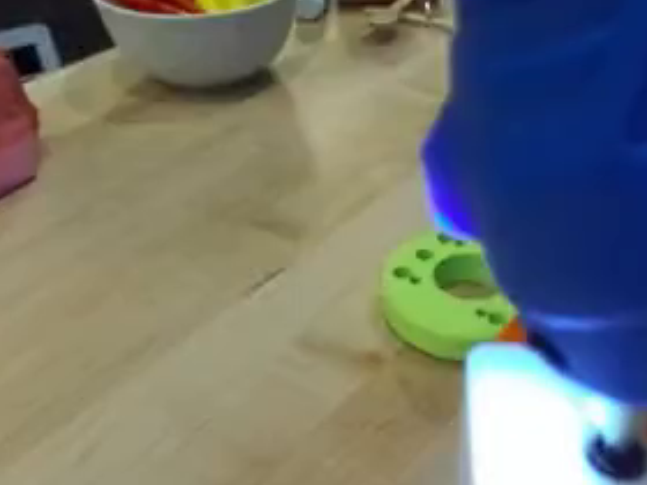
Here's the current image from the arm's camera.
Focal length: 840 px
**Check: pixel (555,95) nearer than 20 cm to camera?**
yes

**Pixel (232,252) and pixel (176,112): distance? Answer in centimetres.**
approx. 18.6 cm

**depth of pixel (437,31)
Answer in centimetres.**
approx. 73.2 cm

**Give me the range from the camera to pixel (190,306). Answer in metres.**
approx. 0.452 m

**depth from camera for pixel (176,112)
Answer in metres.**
approx. 0.634 m

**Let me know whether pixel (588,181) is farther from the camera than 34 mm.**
yes

